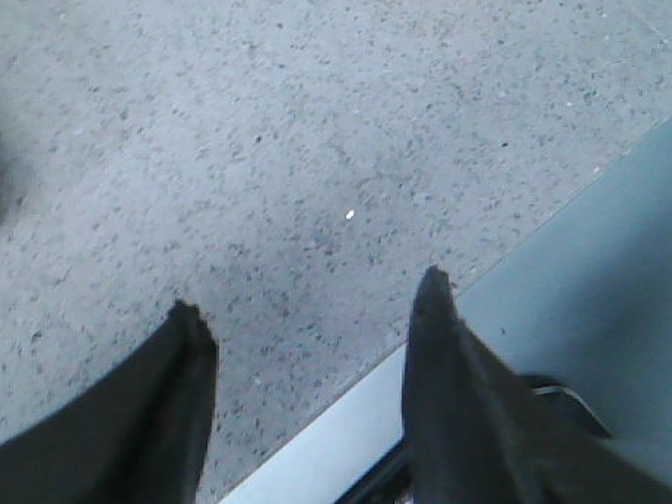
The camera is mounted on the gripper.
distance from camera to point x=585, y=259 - 124.5 centimeters
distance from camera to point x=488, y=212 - 32.6 centimeters
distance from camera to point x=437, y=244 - 32.1 centimeters
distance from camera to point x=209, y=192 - 31.6 centimeters
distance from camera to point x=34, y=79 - 32.0 centimeters
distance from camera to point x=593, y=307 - 122.4 centimeters
